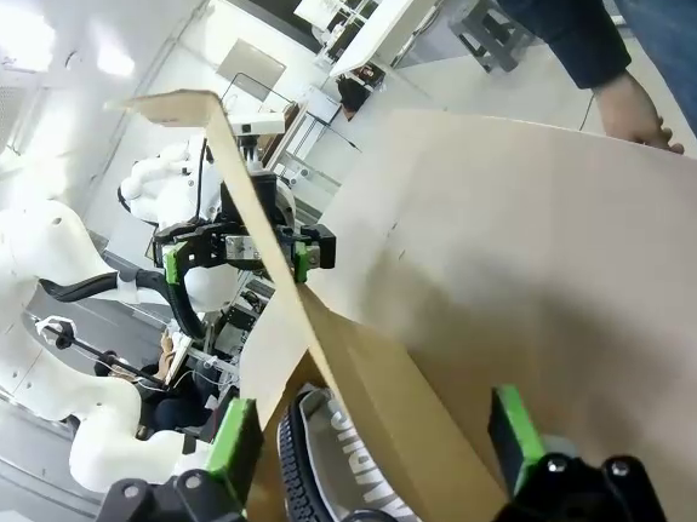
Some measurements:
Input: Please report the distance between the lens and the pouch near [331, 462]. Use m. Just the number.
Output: 0.27
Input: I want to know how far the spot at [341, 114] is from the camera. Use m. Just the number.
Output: 5.15
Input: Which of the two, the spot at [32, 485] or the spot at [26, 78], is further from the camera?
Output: spot at [32, 485]
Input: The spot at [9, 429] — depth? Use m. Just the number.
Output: 2.57
